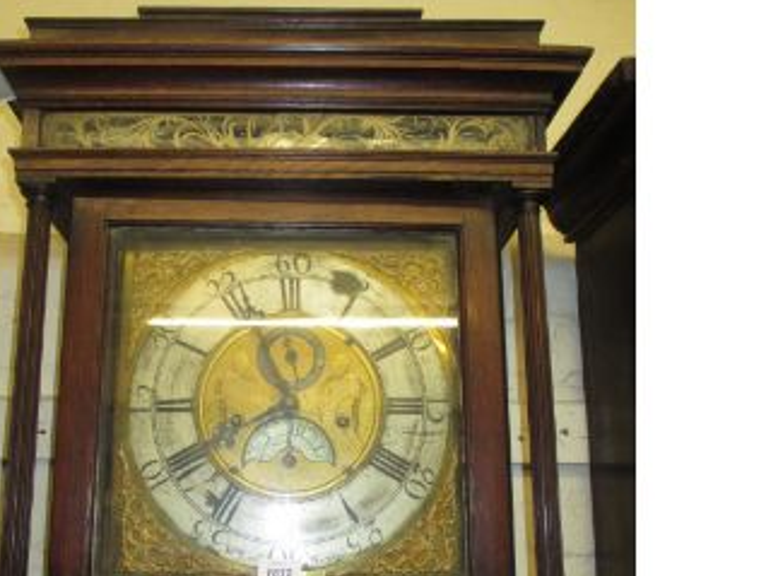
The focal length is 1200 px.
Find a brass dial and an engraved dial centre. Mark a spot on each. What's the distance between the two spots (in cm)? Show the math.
Brass dial: pixel (290, 408), depth ≈ 101.7 cm
Engraved dial centre: pixel (290, 408), depth ≈ 101.7 cm
Gap across the image ≈ 0.0 cm
Depth gap = 101.7 − 101.7 = 0.0 cm
Total distance = √(gap across the image² + depth gap²) = √(0.0² + 0.0²) = 0.0 cm
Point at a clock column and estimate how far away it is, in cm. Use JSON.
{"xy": [22, 425], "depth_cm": 99.0}
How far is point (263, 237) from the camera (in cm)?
104.6
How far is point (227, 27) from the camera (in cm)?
102.9
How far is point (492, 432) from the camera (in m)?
1.00
